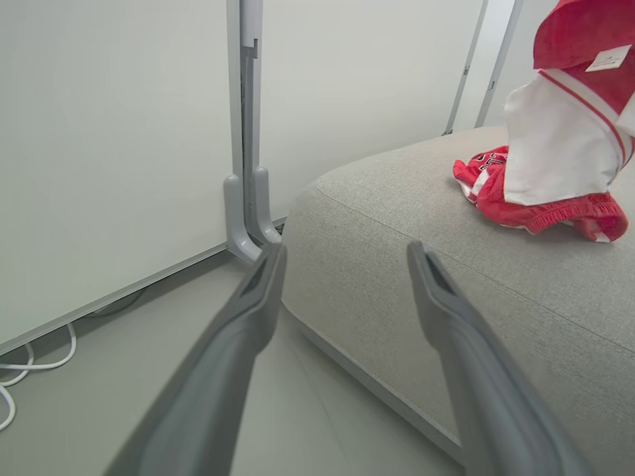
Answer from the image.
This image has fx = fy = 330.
sensor-to-pixel (560, 54) distance (cm): 26.0
closer to camera (pixel (528, 229) vs pixel (93, 229)): pixel (528, 229)
pixel (269, 145) behind pixel (83, 211) (depth) (cm): 22.3
how much farther pixel (150, 189) is than pixel (274, 439) (cm): 9.5
Euclidean distance pixel (93, 229) to pixel (83, 211) (cm): 3.4
range pixel (560, 54) to pixel (528, 229) (cm): 17.7
Euclidean distance pixel (274, 439) to pixel (150, 189) (cm): 46.2
